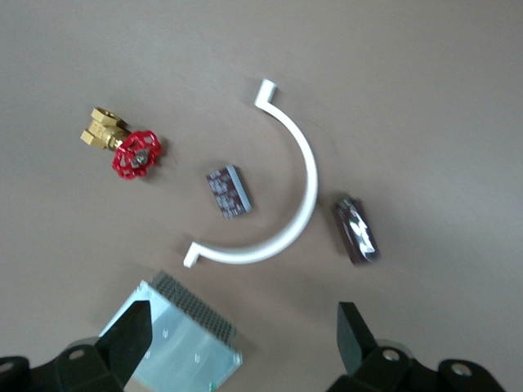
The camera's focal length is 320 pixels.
The sideways and vertical offset from the gripper's axis to the dark brown electrolytic capacitor at <349, 214> is 0.091 meters right and 0.036 meters up.
The sideways and vertical offset from the gripper's axis to the red valve at <139, 151> is 0.106 meters left and 0.095 meters up.
The left-right offset of the white curved bracket at <258, 252> with respect to the end effector is 0.005 meters right.
The approach-axis offset between the TCP and the white curved bracket at <258, 252> is 0.154 meters.
